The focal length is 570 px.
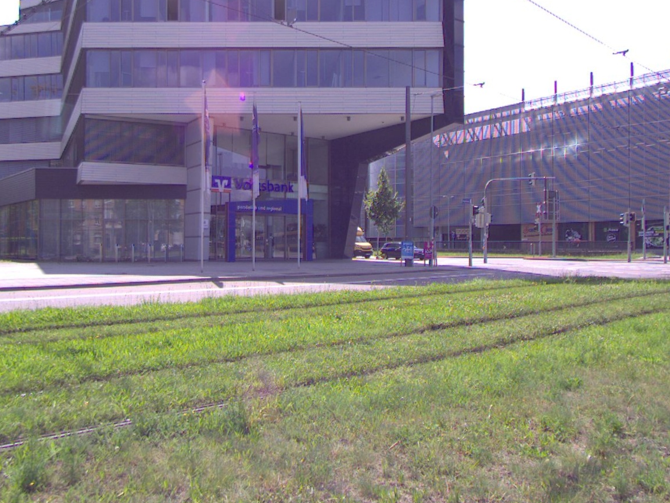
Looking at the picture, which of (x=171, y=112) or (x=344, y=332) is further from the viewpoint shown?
(x=171, y=112)

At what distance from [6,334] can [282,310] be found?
479 cm

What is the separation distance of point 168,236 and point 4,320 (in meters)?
26.9

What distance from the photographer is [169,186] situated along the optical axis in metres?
34.3

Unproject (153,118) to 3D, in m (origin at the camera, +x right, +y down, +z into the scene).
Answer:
(-11.00, -7.71, 33.30)

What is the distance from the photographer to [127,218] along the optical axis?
114ft

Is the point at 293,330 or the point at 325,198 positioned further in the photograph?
the point at 325,198

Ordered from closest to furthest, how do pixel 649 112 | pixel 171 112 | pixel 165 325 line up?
pixel 165 325 < pixel 171 112 < pixel 649 112

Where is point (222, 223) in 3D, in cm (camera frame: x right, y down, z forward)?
(-681, -161, 3367)

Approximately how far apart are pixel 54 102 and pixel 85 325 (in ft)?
151

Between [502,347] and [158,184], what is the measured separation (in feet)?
99.4

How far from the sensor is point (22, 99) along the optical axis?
47.5 meters

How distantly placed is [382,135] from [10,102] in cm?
3424

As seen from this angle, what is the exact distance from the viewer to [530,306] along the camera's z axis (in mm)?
12359

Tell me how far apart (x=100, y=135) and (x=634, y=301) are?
28.5m

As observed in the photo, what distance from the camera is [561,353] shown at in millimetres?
7023

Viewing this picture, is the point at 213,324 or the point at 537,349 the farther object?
the point at 213,324

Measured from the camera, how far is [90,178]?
33087mm

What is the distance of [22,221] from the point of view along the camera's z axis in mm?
35198

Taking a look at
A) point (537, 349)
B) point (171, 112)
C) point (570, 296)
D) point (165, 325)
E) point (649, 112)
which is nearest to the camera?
point (537, 349)

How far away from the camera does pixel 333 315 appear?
31.8ft

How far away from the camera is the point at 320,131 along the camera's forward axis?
39839 millimetres

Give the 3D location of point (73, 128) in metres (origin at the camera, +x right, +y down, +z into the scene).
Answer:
(-16.59, -7.51, 34.33)
